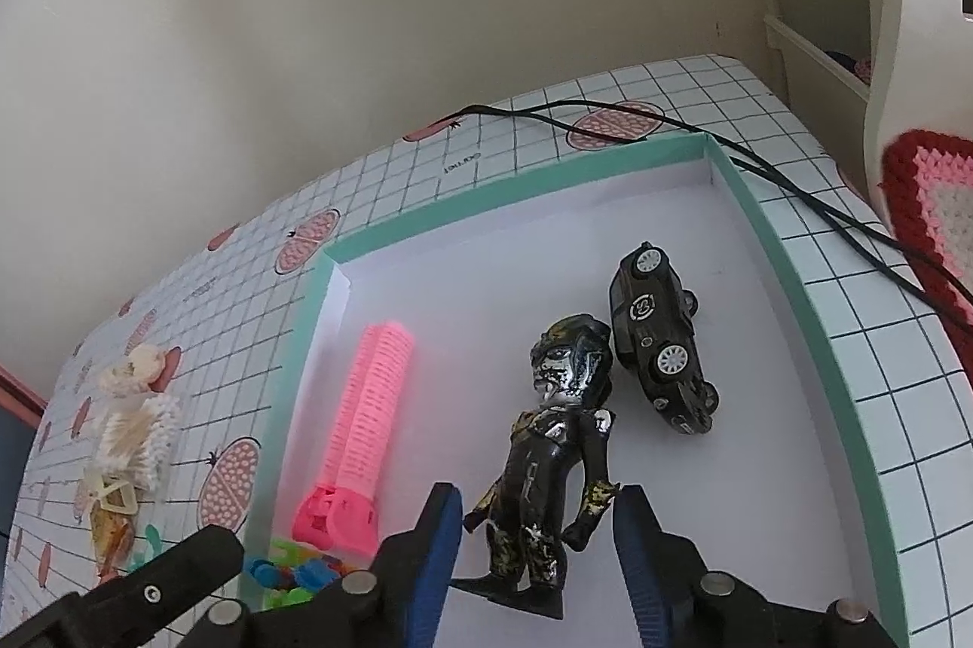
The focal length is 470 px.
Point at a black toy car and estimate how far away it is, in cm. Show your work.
Location: (652, 307)
Endpoints: (615, 350), (694, 333)
Span in the image = √((694 − 615)² + (350 − 333)²) = 81 px
Physical span ≈ 2.7 cm
Depth = focal length × physical span ÷ span in the image = 470 × 2.7 ÷ 81 = 15.7 cm
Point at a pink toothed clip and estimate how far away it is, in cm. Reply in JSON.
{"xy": [338, 518], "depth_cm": 15.6}
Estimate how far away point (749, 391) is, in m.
0.157
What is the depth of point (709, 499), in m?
0.143
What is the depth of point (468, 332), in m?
0.216
